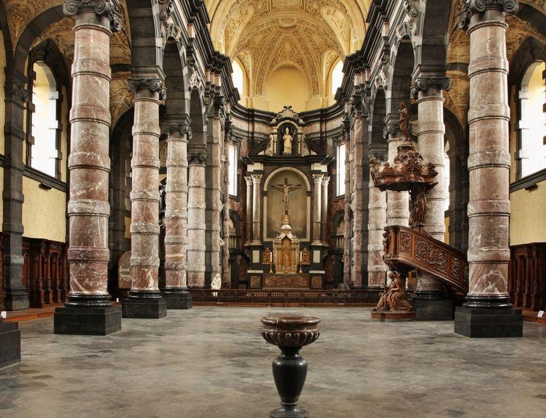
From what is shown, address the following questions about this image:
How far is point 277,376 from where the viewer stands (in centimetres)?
514

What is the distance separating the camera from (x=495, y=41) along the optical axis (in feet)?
38.3

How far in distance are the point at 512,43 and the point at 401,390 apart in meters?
19.5

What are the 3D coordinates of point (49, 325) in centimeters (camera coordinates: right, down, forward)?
(-501, 261, 1472)

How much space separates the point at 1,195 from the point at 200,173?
7.69 meters

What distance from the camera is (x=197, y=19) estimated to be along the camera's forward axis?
2240cm

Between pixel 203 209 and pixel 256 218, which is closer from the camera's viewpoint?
pixel 203 209

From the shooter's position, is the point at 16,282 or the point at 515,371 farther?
the point at 16,282

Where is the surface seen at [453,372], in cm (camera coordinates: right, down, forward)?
(220, 200, 783)

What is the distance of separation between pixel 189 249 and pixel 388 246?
11.8 m

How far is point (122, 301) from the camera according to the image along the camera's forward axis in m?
17.0

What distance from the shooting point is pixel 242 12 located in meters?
33.2

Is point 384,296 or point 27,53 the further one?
point 27,53

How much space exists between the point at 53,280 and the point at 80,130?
13.0m

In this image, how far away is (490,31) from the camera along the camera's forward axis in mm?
11694

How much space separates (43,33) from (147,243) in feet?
29.2

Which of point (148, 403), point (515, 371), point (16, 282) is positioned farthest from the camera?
point (16, 282)

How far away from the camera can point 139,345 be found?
10.8 metres

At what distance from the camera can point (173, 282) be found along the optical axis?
68.2 feet

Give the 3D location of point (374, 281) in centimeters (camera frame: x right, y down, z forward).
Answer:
(396, 282, 2498)

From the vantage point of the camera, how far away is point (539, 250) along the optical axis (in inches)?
831

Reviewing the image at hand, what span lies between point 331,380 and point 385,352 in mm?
2703

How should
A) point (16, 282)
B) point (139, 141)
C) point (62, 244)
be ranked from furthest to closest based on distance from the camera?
point (62, 244)
point (16, 282)
point (139, 141)
